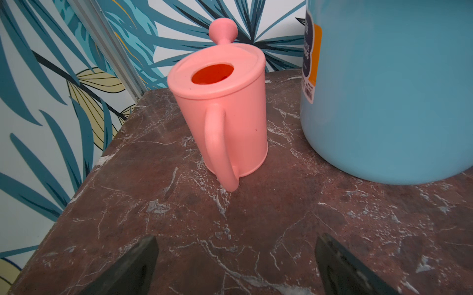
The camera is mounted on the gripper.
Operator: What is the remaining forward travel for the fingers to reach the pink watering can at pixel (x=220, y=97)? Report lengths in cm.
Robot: 7.2 centimeters.
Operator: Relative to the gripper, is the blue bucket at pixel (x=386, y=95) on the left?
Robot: No.
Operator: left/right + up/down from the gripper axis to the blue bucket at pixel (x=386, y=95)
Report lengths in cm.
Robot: Right: 9.8 centimeters, then up: 6.7 centimeters.
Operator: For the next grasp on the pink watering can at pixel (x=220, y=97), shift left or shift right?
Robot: Left.
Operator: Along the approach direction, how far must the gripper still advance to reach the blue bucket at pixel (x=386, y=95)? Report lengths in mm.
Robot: 47 millimeters.
